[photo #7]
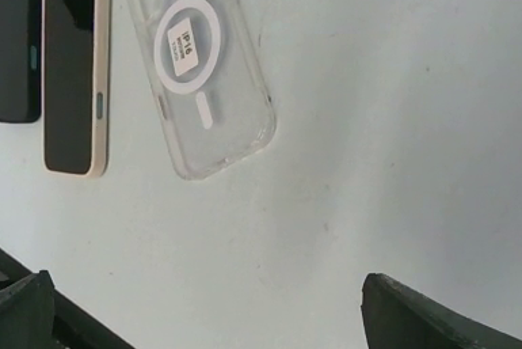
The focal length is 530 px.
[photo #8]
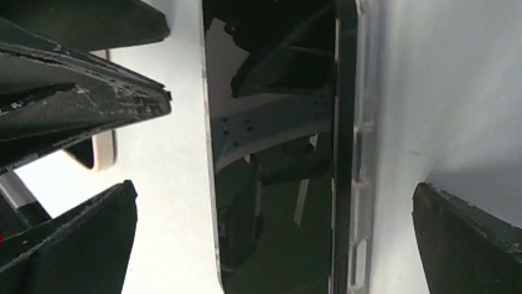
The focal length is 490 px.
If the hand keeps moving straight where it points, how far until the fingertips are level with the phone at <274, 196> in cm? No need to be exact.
1
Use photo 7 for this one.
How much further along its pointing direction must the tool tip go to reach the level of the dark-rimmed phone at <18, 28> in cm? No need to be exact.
32
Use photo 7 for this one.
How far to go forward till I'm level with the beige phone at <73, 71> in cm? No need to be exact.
25
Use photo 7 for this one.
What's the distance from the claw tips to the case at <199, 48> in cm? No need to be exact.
20
